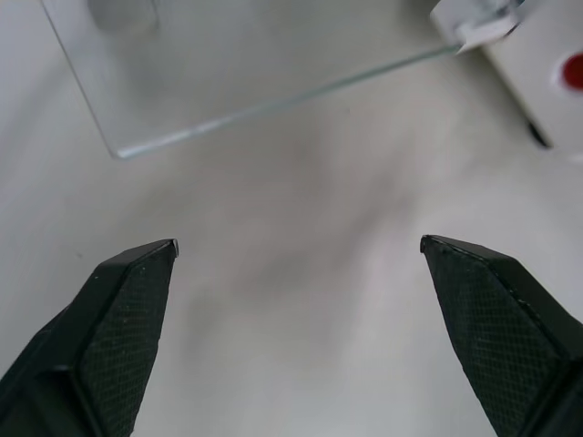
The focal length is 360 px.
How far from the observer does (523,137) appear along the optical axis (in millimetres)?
160

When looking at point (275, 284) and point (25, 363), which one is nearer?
point (25, 363)

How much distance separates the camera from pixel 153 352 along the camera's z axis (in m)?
0.082

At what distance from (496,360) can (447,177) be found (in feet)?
0.328

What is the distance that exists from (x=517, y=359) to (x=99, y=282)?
0.257ft

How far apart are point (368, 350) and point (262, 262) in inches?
1.87

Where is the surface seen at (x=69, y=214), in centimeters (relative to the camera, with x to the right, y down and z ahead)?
(-7.7, -0.1, 12.6)

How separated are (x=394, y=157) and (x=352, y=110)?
0.027 meters

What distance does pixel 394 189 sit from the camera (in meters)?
0.150

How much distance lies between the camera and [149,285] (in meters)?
0.081

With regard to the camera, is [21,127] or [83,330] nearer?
[83,330]

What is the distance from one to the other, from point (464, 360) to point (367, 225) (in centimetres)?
7.0

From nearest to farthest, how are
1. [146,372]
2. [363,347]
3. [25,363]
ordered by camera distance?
1. [25,363]
2. [146,372]
3. [363,347]

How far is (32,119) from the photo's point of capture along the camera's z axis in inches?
5.22

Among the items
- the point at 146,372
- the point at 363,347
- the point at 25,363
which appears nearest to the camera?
the point at 25,363

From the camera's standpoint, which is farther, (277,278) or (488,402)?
(277,278)

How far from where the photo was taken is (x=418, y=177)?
153 mm

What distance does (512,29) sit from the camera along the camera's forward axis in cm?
12.9

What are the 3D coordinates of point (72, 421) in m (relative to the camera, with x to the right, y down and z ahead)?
(-0.035, 0.034, 0.058)

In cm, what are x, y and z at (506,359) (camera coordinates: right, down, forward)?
(4.1, 2.6, 6.7)

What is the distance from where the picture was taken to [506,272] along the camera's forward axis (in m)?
0.069

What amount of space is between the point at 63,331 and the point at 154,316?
0.026 meters

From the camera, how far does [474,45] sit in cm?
13.5
